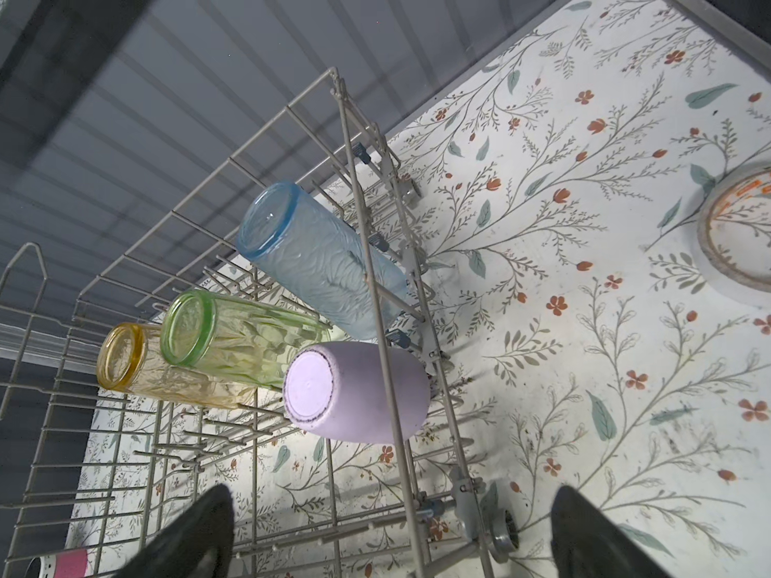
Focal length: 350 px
Which of the blue tumbler at (x=294, y=239) or the lilac tumbler at (x=335, y=393) has the larger y coordinate if y increases downward in the image? -> the lilac tumbler
In a y-up frame laid over the photo, is the y component of the offset vector from the lilac tumbler at (x=335, y=393) toward the blue tumbler at (x=294, y=239) positive or negative? -> positive
